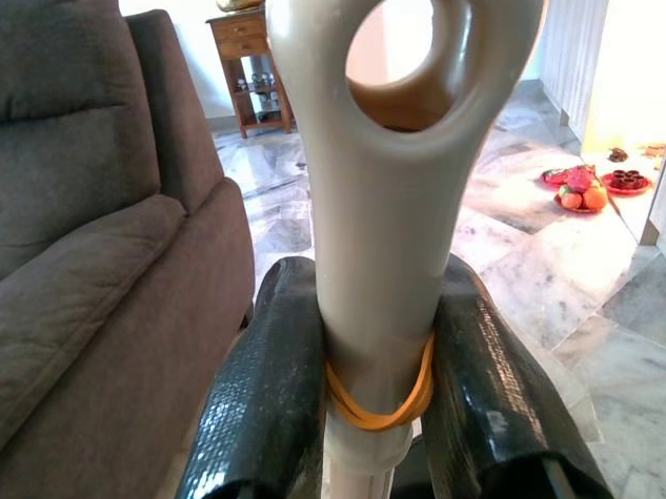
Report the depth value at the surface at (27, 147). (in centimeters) 81.9 cm
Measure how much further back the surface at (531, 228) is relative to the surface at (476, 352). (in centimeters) 140.5 cm
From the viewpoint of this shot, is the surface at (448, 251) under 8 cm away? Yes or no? yes
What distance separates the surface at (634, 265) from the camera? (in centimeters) 123.5 cm
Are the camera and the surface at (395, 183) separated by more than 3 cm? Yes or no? yes
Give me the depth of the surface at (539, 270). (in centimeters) 128.5 cm
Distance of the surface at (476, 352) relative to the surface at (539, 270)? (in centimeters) 136.5 cm
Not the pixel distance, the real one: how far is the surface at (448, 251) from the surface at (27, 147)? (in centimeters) 98.3 cm
